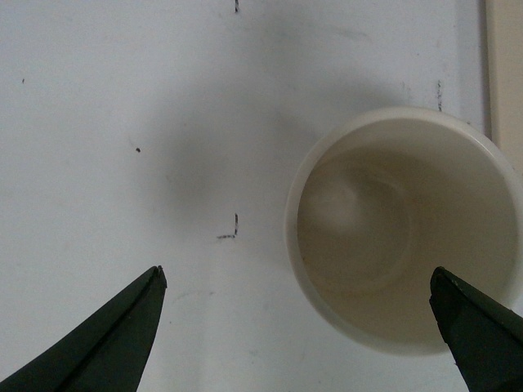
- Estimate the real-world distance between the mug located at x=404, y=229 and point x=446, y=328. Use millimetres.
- ~113 mm.
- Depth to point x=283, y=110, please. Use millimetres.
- ~207 mm.
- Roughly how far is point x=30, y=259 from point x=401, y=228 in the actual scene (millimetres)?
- ~226 mm.
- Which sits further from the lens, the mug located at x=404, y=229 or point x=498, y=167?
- The mug located at x=404, y=229.
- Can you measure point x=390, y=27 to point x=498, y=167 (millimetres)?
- ~138 mm.
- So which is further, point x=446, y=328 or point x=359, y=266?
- Point x=359, y=266.
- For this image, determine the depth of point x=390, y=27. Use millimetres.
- ~214 mm.
